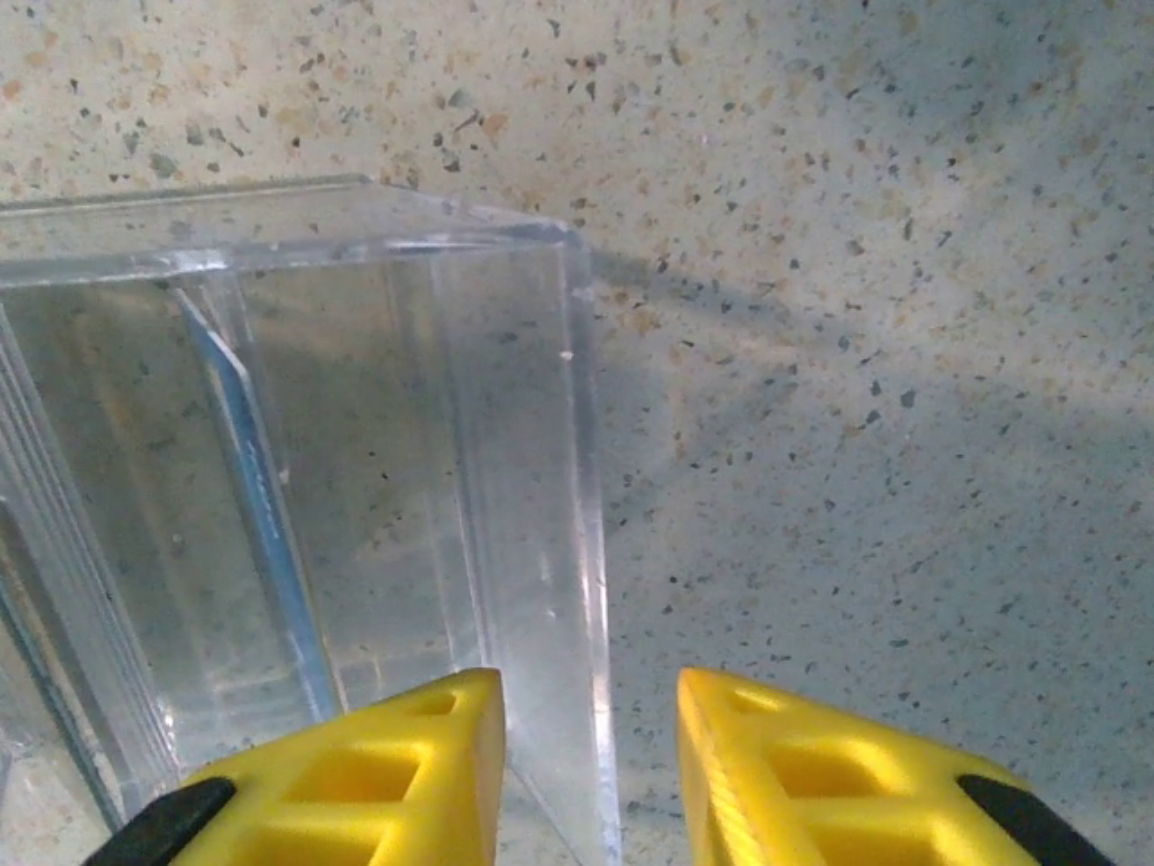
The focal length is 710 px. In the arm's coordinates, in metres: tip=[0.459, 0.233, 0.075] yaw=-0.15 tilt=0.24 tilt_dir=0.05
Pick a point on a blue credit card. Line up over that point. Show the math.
Blue credit card: at (229, 383)
Going straight down, the gripper lands at: (521, 497)
Offset right in the picture ≈ -0.051 m
Offset up in the picture ≈ 0.028 m
Picture right, in the arm's axes = (cos(yaw), sin(yaw)) = (cos(-0.15), sin(-0.15)) = (0.989, -0.149)
Picture up, in the arm's axes = (-sin(yaw), cos(yaw)) = (0.149, 0.989)
Move = offset right × picture right + offset up × picture up = -0.051 × (0.989, -0.149) + 0.028 × (0.149, 0.989) = (-0.046, 0.035) m
Goal = tip + move = (0.459, 0.233) + (-0.046, 0.035) = (0.413, 0.268) m
Distance to move = √((-0.046)² + 0.035²) = 0.058 m
Lined up to begin with (within 0.02 m)? 0.058 ≥ 0.02, so no
